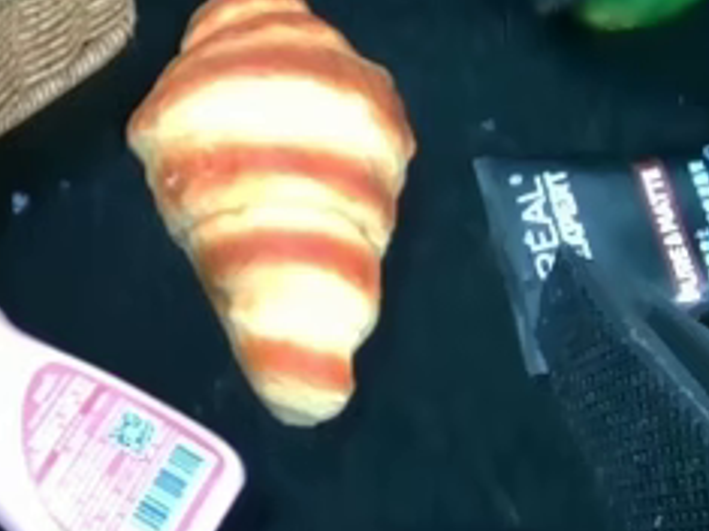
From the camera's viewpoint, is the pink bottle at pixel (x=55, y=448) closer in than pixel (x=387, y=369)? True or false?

True.

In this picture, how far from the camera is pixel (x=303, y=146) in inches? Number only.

11.0

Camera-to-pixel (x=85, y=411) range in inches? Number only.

9.5

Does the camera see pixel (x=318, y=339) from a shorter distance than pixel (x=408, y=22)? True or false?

True.

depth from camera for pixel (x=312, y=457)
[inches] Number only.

11.3

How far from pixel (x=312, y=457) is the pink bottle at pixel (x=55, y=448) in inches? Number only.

3.2

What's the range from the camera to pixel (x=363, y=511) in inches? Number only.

11.2

